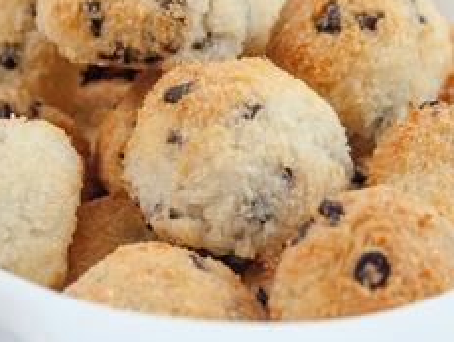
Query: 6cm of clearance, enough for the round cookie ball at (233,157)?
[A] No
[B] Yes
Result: B
